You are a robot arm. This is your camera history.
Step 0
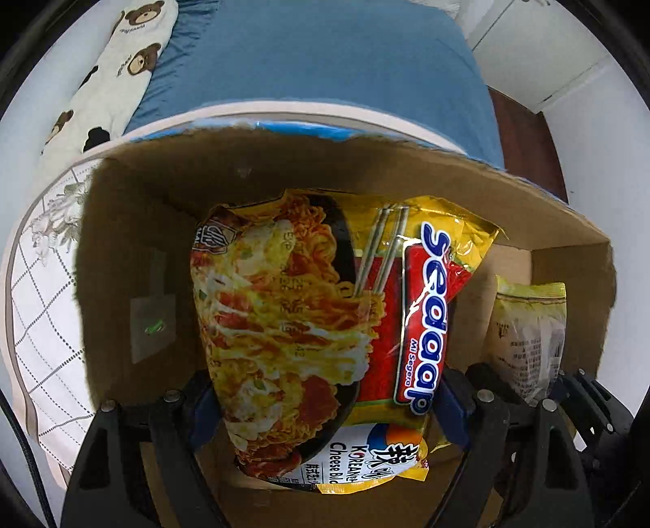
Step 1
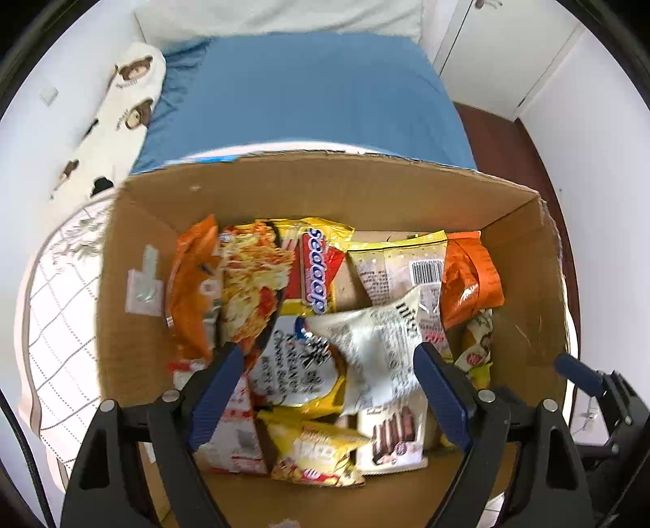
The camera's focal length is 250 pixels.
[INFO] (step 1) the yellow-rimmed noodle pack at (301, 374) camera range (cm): 16.8
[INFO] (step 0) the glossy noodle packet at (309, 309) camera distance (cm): 8.1
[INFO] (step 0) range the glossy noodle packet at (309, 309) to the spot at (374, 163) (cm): 6.0
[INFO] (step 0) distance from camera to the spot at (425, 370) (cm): 8.3
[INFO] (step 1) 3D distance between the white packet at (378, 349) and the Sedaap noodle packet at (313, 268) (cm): 7.7
